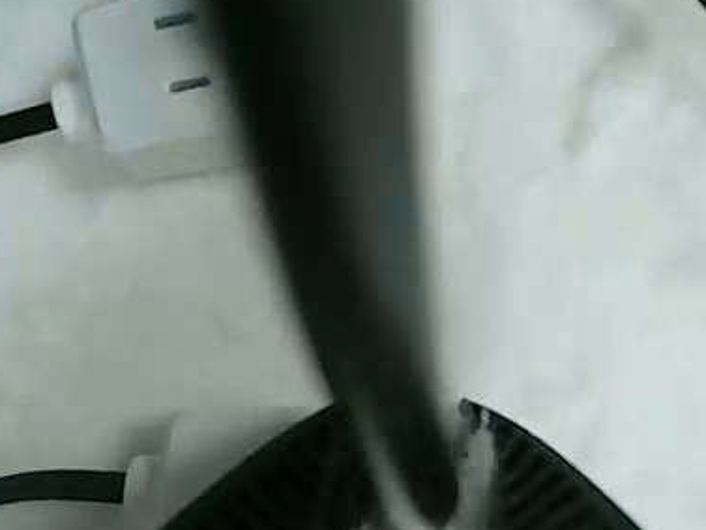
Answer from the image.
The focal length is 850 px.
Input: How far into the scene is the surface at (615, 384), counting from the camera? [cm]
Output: Approximately 15.0 cm.
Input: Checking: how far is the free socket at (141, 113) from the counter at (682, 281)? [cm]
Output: Just about 10.2 cm.
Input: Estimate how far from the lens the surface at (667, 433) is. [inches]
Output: Around 5.8 in.
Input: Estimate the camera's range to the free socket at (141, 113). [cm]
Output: About 15.5 cm from the camera.
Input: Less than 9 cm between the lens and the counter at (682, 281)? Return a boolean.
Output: false
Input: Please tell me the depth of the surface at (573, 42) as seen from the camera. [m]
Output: 0.164 m, roughly.
